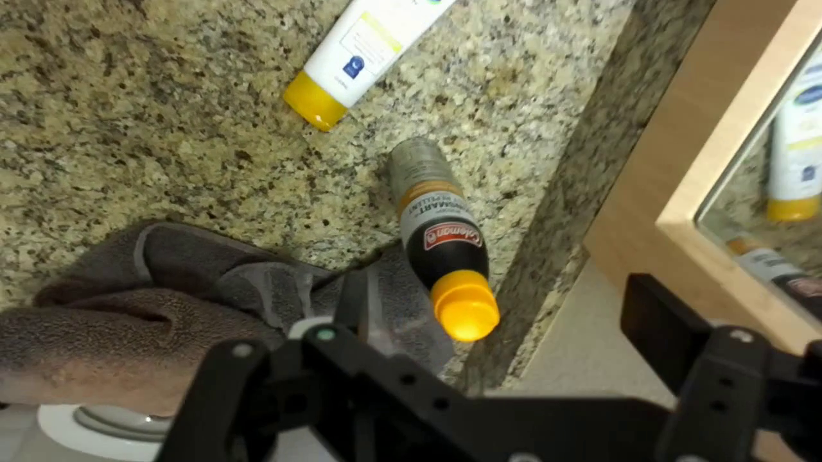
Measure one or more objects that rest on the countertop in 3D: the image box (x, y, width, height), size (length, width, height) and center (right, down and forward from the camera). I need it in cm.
insect repellent bottle: [389, 138, 111, 204], [4.5, 3.5, 19.5], [1.3, -1.3, 31.7] cm

